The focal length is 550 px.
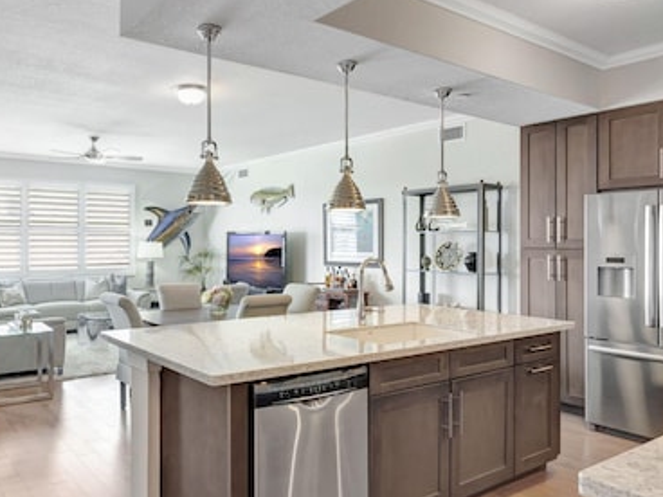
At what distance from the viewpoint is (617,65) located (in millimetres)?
4327

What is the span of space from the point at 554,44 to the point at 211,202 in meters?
2.64

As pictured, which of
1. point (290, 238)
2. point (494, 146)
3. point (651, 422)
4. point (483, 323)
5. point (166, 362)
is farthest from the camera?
point (290, 238)

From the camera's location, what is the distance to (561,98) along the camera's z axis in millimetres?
4003

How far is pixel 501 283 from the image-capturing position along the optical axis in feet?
19.3

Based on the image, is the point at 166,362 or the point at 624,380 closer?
the point at 166,362

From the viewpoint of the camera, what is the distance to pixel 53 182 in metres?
8.21

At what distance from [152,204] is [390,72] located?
7.16 meters

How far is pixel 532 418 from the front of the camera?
3.53 metres

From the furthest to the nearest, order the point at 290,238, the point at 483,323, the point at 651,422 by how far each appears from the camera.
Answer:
the point at 290,238 → the point at 651,422 → the point at 483,323

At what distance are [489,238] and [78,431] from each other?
4.27m

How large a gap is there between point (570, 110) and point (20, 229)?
7.54m

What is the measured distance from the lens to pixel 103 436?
12.5 ft

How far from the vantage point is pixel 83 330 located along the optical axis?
739cm

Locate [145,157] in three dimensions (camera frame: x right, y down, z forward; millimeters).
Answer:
(-2914, -1420, 8130)

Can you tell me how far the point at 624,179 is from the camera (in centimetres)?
432

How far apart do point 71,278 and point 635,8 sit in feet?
26.0

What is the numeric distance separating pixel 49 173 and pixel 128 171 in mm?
1377

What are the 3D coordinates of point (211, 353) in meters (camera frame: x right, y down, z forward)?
(-0.54, 0.46, 2.40)

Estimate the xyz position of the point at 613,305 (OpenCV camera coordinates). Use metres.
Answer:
(1.94, 0.38, 4.32)

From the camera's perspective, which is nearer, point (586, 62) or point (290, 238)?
point (586, 62)

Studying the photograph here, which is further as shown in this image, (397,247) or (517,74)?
(397,247)

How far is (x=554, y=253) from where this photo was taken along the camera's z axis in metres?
4.75
